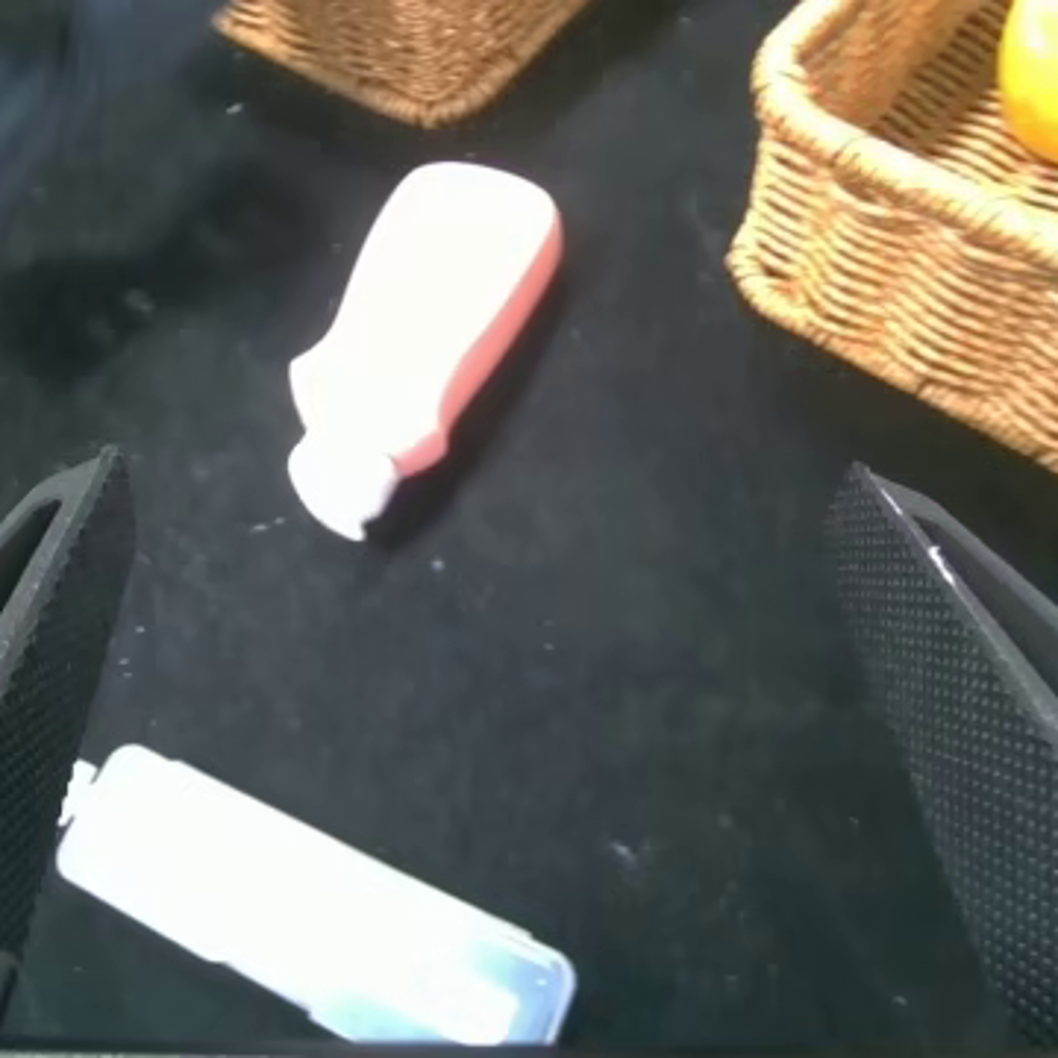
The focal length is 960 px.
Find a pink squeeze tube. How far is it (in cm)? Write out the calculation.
Location: (462, 248)
Edges: (307, 508), (510, 174)
Apparent size = √((510 - 307)² + (508 - 174)²) = 391 px
True size ≈ 11.5 cm
Distance from the camera = focal length · true size / apparent size = 960 · 11.5 / 391 = 28.2 cm
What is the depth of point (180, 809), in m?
0.244
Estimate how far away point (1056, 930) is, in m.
0.077
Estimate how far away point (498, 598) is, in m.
0.254
